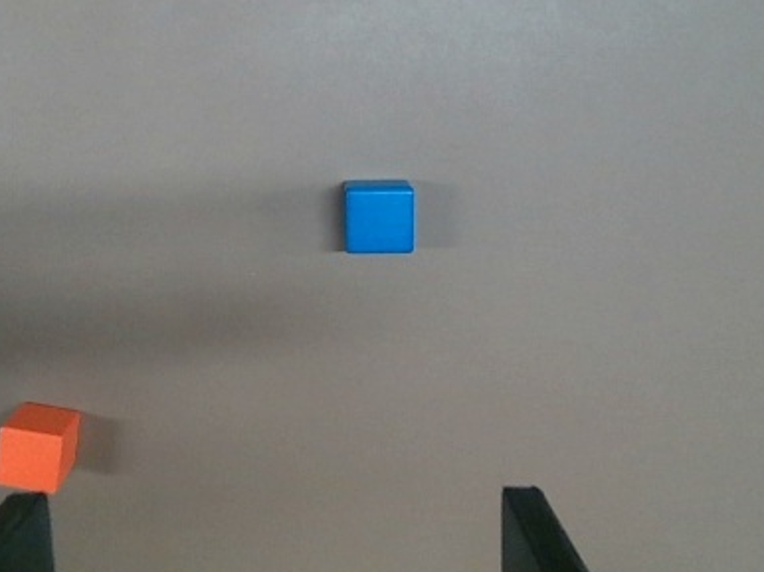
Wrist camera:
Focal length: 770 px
What advance is still needed to bring the fingertips level with the blue block located at (x=377, y=204)? Roughly is fine. Answer: 401 millimeters
Need the vertical delta between the gripper's pointing axis and the blue block located at (x=377, y=204) in gripper coordinates. Roughly is fine. Answer: up 27 millimeters
Left or right: which way must the jaws travel to line up with the blue block located at (x=377, y=204)? Answer: right
